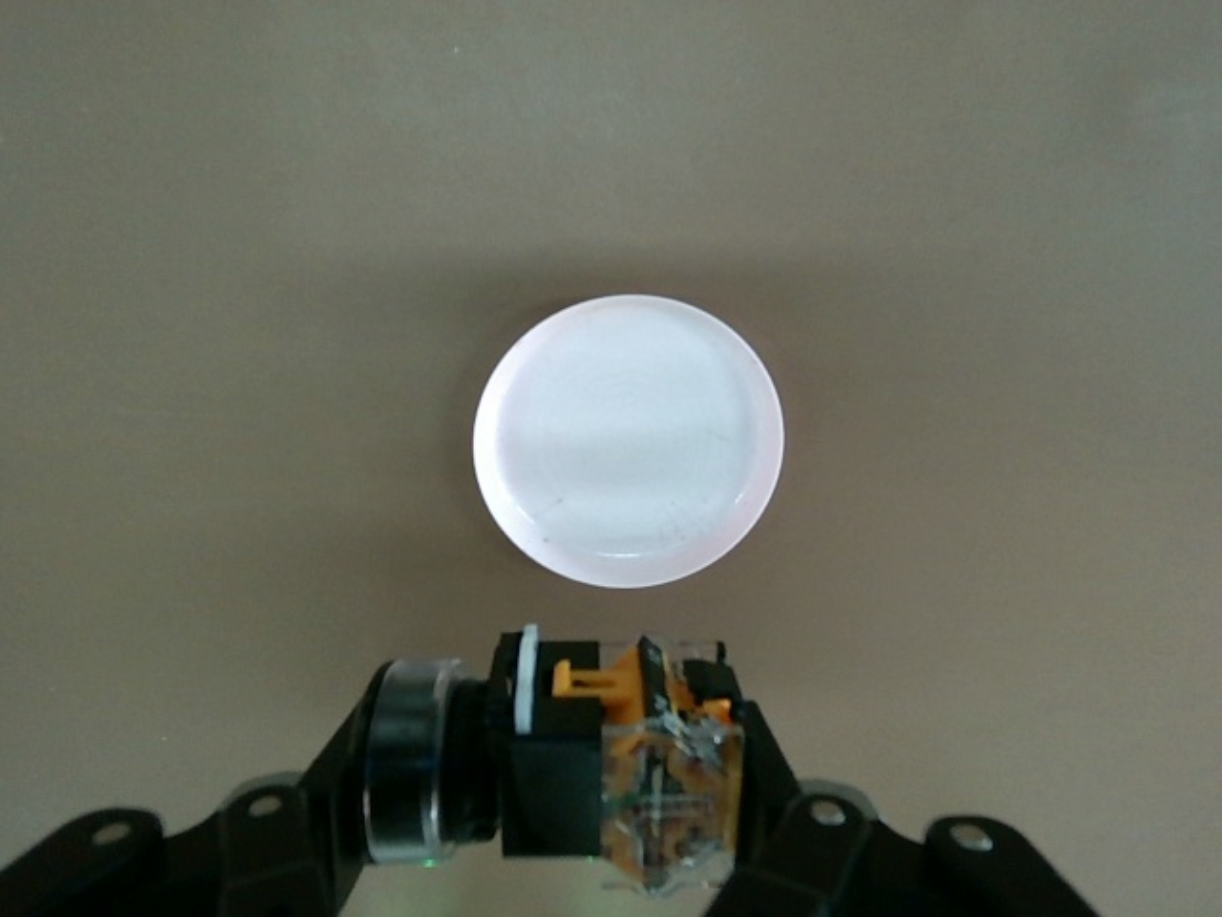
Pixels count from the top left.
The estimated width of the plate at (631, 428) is 18.4 centimetres.
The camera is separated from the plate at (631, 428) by 45.4 centimetres.
